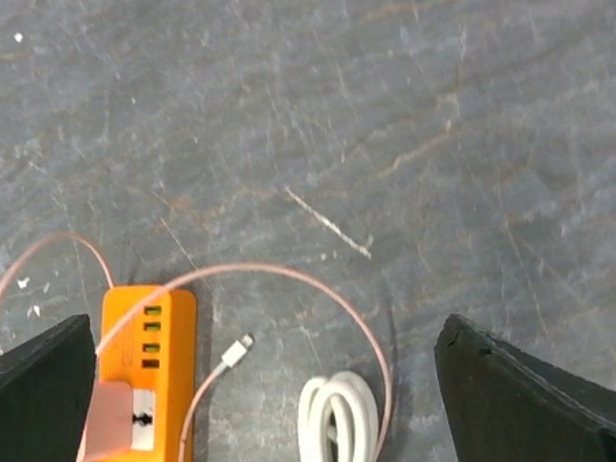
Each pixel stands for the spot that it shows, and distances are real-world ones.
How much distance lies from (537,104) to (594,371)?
14.4cm

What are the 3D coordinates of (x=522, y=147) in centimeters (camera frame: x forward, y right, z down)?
(32.9, 11.6, -4.5)

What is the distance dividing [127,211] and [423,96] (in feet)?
0.681

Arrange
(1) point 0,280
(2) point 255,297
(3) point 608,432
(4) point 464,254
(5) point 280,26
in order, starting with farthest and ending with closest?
1. (1) point 0,280
2. (5) point 280,26
3. (2) point 255,297
4. (4) point 464,254
5. (3) point 608,432

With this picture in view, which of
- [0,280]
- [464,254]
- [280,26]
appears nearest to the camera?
[464,254]

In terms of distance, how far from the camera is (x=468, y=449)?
0.414 ft

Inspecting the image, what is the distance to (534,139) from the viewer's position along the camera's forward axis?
1.077 ft

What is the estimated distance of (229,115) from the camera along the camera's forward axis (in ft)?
1.283

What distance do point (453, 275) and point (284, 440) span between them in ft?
0.439

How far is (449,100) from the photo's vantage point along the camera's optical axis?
34.8 cm

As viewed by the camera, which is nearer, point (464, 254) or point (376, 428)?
point (376, 428)

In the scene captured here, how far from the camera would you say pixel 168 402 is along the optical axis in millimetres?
329

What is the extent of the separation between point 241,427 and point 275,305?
75 millimetres

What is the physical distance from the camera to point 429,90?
35.2cm

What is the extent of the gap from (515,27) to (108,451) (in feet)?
1.081

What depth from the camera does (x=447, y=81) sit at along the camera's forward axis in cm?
35.1

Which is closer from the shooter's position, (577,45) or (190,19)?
(577,45)

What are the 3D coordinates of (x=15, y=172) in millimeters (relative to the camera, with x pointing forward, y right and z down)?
(440, -224, -45)

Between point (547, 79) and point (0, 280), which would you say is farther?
point (0, 280)

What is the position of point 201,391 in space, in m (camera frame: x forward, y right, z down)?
(0.344, -0.064, 0.096)

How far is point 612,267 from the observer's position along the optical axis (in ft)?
0.996

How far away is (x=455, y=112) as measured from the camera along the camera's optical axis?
0.345m

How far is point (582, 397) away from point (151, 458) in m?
0.285
